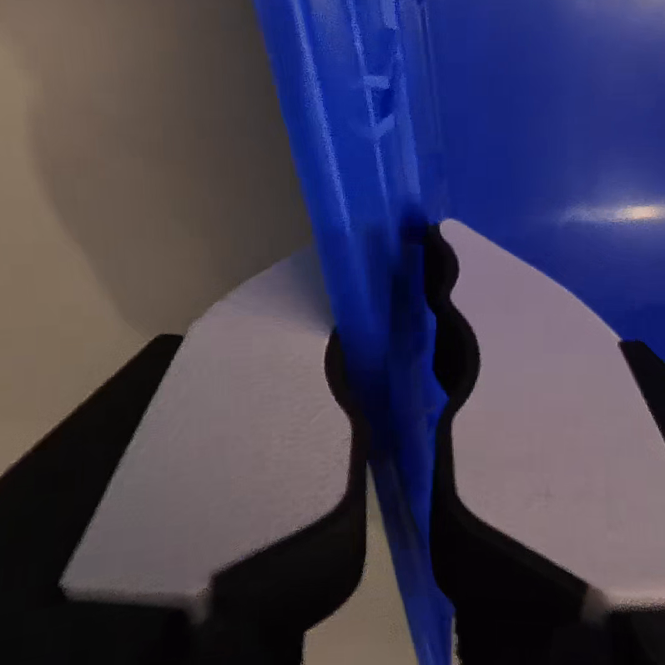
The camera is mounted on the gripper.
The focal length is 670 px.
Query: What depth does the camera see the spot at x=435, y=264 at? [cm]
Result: 11.6 centimetres.
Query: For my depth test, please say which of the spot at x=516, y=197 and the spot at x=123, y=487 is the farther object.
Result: The spot at x=516, y=197.
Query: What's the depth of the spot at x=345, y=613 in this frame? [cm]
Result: 33.6 centimetres.
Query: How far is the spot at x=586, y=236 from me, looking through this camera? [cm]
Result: 19.2 centimetres.
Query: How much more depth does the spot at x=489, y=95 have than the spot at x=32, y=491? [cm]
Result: 9.0 centimetres.
